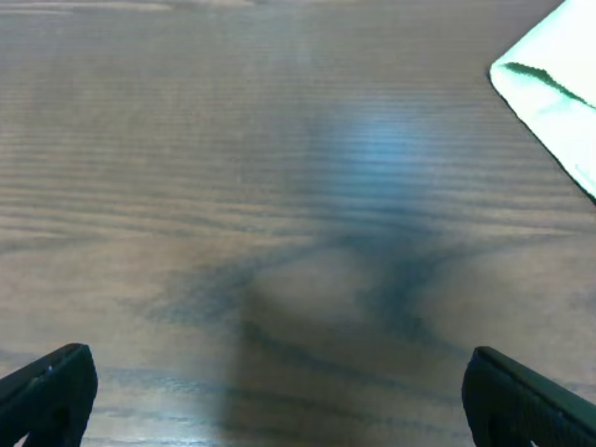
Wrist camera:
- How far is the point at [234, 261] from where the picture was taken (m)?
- 0.209 metres.
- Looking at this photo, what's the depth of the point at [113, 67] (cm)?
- 26.7 centimetres.
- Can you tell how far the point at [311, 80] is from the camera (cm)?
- 25.7 centimetres.
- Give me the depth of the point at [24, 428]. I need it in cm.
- 7.0 centimetres.
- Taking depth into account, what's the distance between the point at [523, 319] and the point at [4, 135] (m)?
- 0.315 metres.
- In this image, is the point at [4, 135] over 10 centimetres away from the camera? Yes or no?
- Yes.
